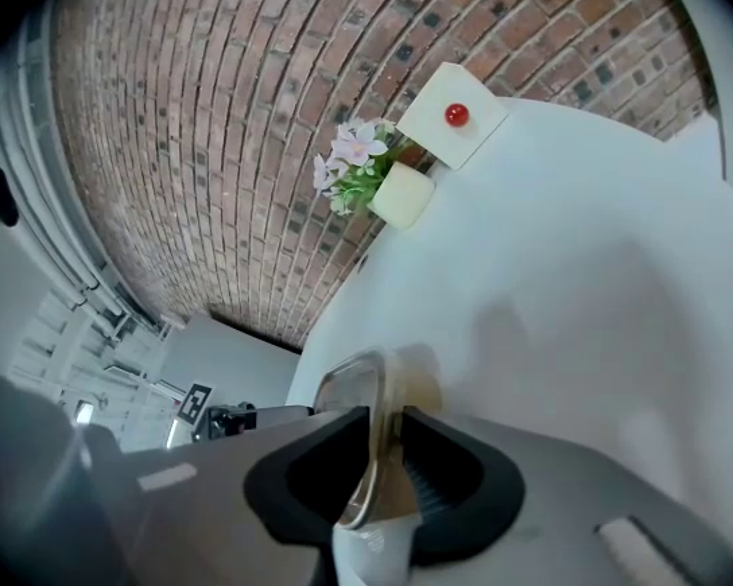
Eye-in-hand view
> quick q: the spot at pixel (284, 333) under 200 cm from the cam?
Yes.
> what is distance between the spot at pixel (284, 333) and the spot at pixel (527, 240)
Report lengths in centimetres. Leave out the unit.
136.3
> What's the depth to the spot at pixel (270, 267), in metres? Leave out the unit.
0.787
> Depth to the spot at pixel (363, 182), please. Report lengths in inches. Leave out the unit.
12.0
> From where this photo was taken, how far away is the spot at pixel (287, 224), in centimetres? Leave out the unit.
61.0
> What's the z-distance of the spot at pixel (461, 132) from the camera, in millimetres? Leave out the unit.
207
